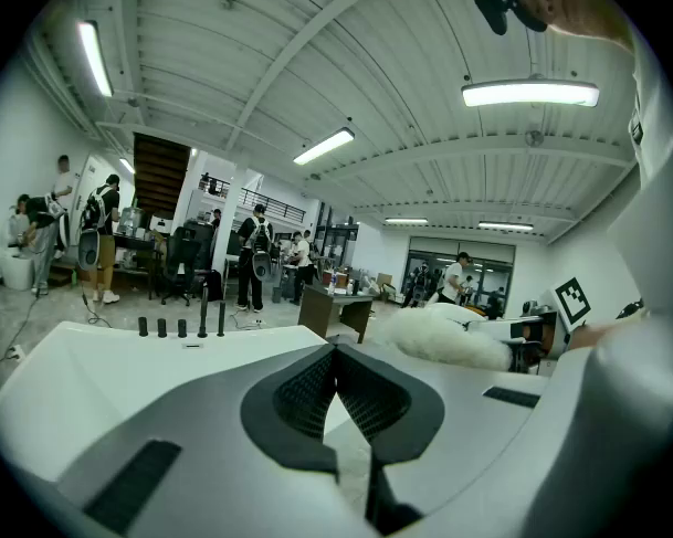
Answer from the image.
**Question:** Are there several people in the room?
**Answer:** Yes, there are.

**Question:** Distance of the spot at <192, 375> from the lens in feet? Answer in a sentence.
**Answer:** I'd say 2.0 feet.

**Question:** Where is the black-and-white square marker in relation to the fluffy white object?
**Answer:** The square marker is to the right of the fluffy white object.

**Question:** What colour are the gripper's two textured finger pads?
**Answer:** The textured finger pads are black.

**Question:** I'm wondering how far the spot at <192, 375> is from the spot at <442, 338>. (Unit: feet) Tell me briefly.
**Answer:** Around 3.4 feet, point to point.

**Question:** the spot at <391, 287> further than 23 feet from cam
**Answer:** No

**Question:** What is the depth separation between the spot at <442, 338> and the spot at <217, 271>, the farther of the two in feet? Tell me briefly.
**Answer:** Something like 7.9 feet.

